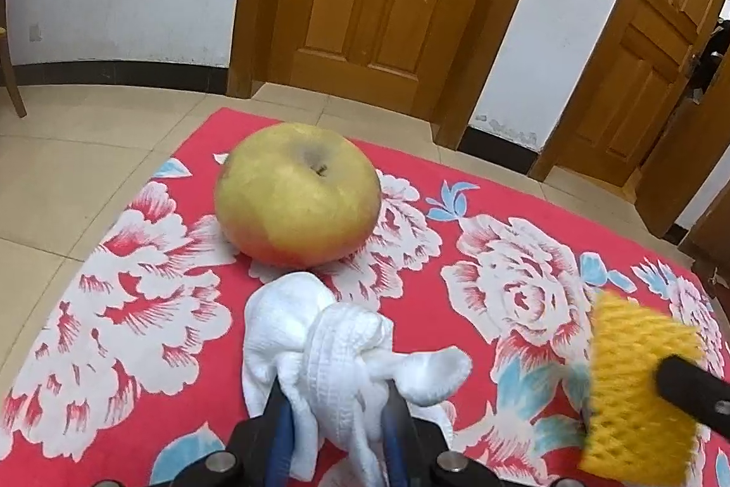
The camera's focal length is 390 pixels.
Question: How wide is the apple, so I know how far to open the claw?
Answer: 7 cm

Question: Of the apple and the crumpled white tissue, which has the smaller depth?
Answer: the crumpled white tissue

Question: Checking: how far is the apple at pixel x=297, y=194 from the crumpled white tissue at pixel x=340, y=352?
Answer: 7 cm

